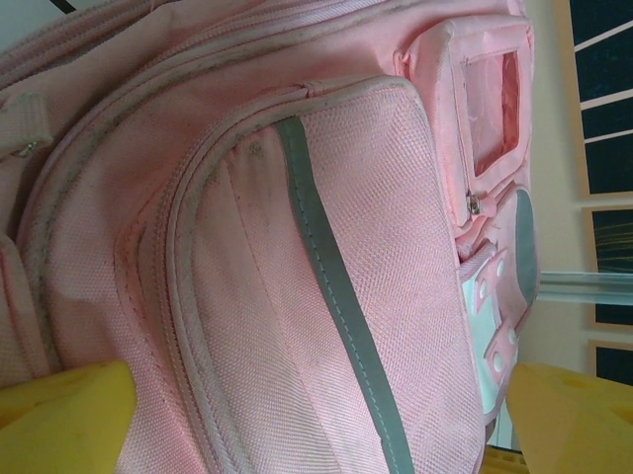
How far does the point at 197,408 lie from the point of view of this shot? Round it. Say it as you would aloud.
eleven centimetres
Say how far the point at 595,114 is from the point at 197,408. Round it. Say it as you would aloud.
forty-six centimetres
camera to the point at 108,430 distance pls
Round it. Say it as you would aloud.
eight centimetres
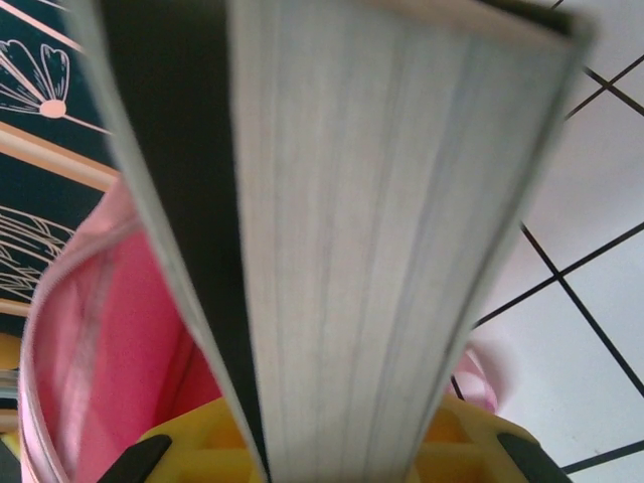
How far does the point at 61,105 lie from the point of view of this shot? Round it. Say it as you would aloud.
forty-four centimetres
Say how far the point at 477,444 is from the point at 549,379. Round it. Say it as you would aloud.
twenty-two centimetres
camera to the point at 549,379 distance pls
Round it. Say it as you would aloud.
twenty-five centimetres
